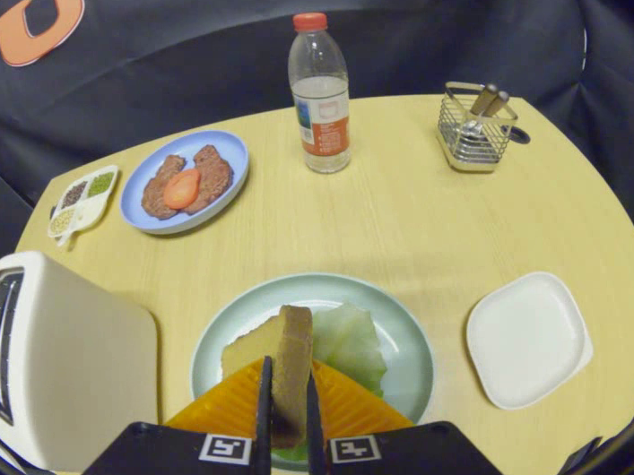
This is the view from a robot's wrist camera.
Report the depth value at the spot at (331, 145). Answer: Roughly 0.333 m
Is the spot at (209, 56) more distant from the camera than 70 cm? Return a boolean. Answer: False
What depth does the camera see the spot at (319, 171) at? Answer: Roughly 0.379 m
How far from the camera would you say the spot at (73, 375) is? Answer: Roughly 0.117 m
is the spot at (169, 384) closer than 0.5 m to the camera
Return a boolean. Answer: True
